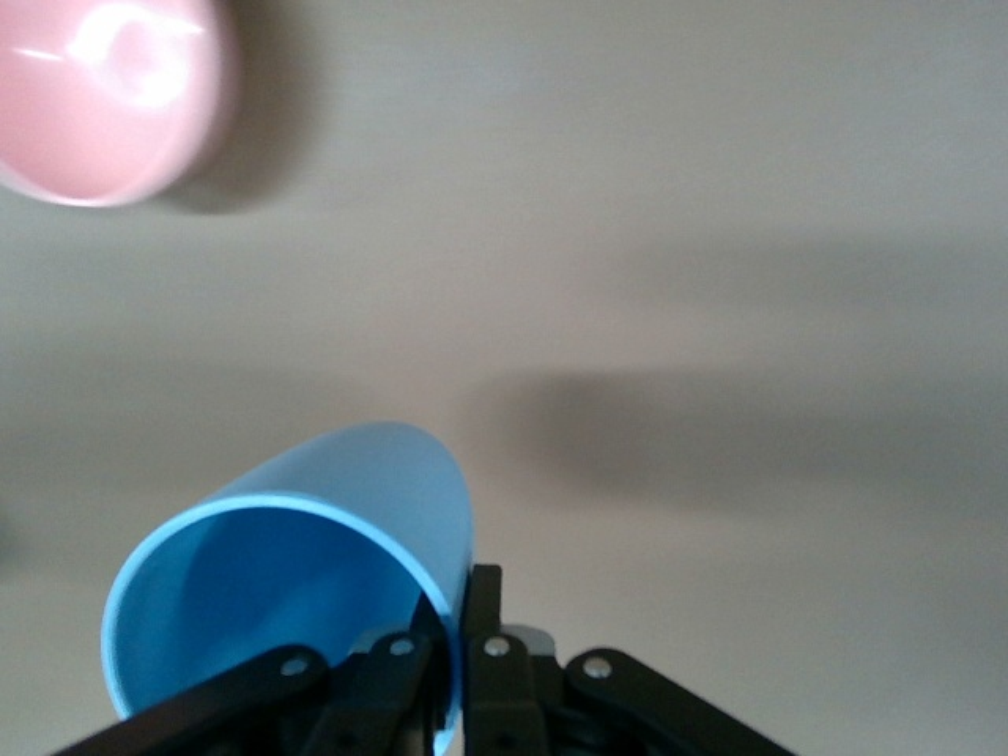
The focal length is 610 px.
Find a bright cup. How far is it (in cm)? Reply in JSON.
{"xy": [317, 552], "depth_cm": 19.8}
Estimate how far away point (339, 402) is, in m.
0.350
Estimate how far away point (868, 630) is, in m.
0.356
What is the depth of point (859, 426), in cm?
31.7
